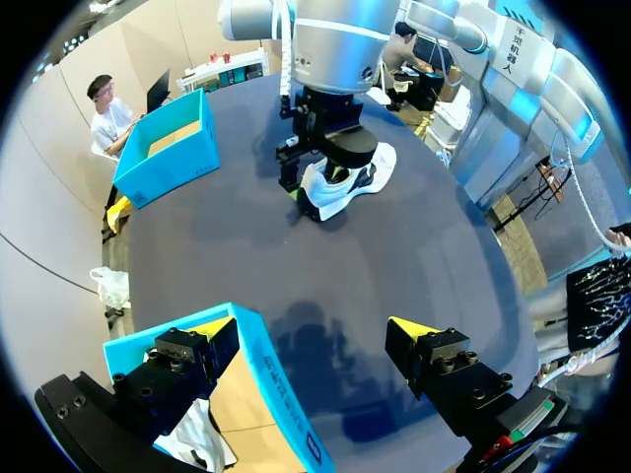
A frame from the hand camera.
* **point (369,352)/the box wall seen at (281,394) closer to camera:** The box wall seen at (281,394)
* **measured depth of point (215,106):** 68.8 cm
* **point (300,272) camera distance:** 39.9 cm
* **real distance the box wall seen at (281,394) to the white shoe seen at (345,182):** 37.6 cm
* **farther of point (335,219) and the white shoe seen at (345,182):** Point (335,219)
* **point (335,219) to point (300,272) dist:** 14.0 cm
